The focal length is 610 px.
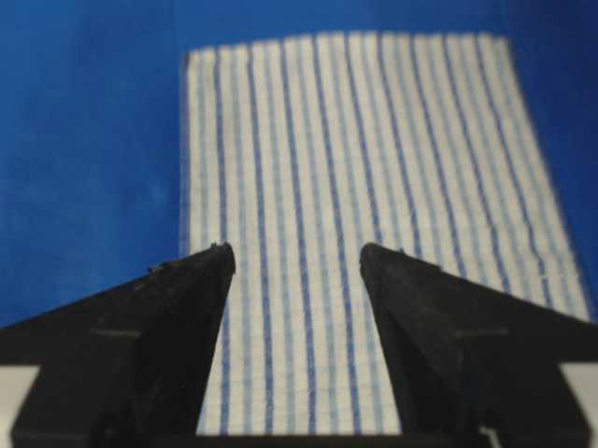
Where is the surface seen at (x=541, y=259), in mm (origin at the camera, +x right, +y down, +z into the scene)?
(166, 18, 409)

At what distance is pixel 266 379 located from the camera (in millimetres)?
368

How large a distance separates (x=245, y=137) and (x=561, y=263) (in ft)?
0.784

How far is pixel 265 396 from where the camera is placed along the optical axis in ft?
1.191

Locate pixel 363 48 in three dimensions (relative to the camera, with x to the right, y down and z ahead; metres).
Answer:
(0.056, -0.151, 0.496)

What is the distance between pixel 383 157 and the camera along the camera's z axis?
44.7cm

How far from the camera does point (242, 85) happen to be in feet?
1.565

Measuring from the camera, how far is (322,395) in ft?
1.194

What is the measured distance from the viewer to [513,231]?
0.419 metres

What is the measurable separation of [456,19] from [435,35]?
0.028 m

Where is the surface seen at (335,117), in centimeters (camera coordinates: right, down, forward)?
(3.1, -8.8, 46.3)

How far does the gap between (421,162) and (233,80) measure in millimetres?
161

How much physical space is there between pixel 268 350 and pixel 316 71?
0.231 m

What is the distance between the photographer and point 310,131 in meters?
0.457

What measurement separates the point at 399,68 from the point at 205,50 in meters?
0.157

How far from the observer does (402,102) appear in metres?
0.471

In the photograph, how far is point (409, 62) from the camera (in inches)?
19.29

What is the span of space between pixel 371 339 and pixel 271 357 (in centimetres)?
6.3
